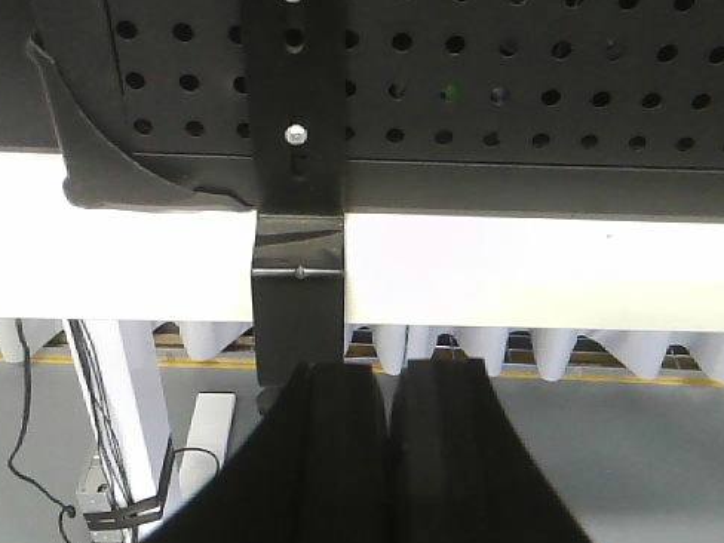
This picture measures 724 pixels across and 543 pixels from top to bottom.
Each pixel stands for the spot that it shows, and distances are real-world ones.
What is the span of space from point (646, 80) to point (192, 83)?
0.150m

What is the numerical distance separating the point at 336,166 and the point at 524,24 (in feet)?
0.254

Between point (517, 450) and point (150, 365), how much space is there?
0.724m

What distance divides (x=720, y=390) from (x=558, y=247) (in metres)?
1.208

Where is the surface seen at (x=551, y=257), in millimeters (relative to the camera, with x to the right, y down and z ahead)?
(68, -5, 260)

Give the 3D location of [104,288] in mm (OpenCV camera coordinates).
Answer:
(-89, 6, 256)

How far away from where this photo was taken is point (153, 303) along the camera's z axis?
0.845 ft

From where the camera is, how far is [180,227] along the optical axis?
267 mm

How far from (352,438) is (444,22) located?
16.6cm

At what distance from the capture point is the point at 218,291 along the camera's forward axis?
255 mm

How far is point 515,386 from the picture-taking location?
1.308 m

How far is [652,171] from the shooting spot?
0.840 ft

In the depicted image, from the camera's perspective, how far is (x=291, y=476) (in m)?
0.082

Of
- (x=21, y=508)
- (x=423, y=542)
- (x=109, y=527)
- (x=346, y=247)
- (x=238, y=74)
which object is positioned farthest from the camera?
(x=21, y=508)

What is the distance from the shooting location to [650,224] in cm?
26.7

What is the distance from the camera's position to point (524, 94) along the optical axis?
236 mm

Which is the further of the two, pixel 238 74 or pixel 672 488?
pixel 672 488

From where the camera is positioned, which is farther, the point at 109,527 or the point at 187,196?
the point at 109,527

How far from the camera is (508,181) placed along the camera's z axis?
0.259 metres

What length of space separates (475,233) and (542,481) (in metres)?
0.184

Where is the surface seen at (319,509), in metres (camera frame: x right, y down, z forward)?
(-0.004, 0.024, 0.076)

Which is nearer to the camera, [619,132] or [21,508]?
[619,132]

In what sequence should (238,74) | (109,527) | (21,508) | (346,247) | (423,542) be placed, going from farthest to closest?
(21,508)
(109,527)
(346,247)
(238,74)
(423,542)
